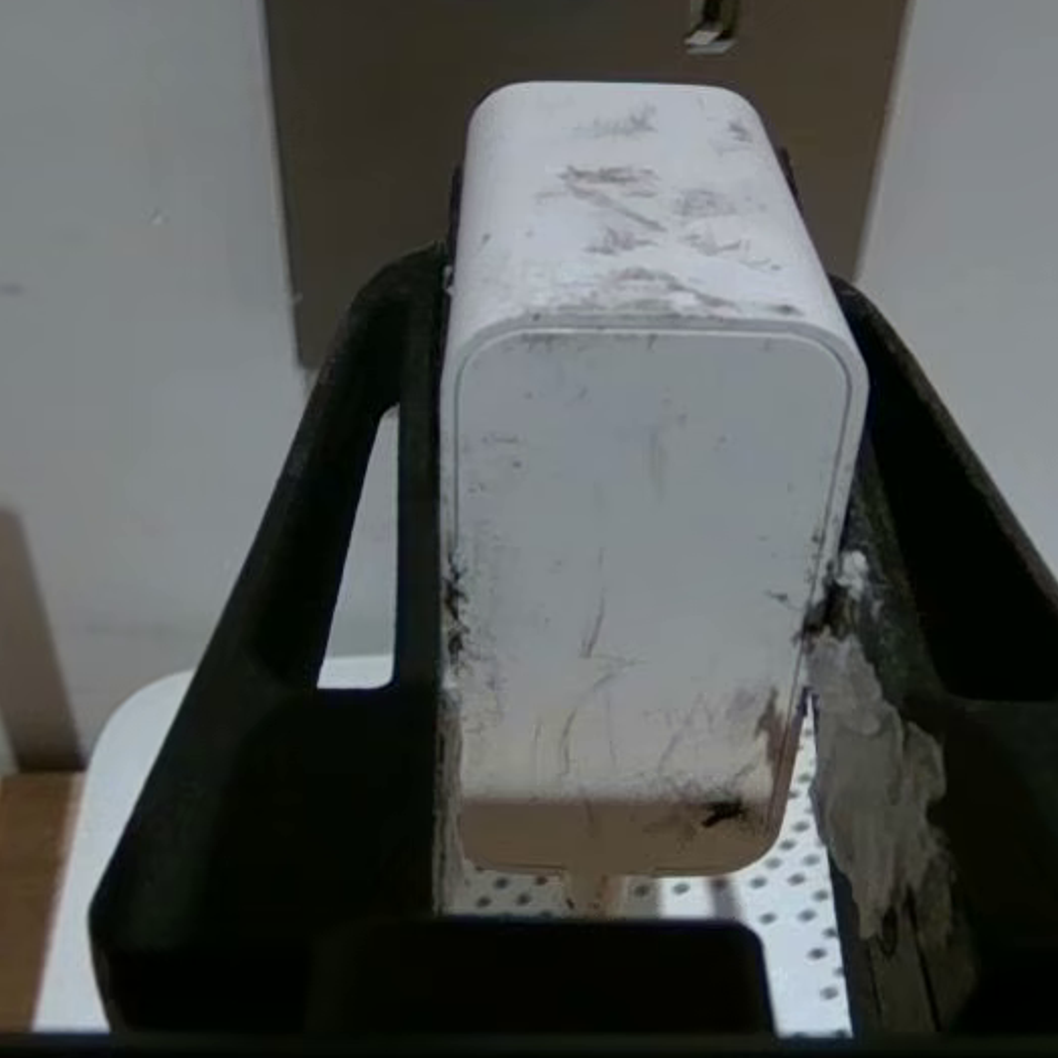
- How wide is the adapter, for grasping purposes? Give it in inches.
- around 1.2 in
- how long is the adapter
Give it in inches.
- around 2.7 in
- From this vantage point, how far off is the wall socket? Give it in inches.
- around 7.3 in
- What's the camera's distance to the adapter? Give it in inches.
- around 3.8 in
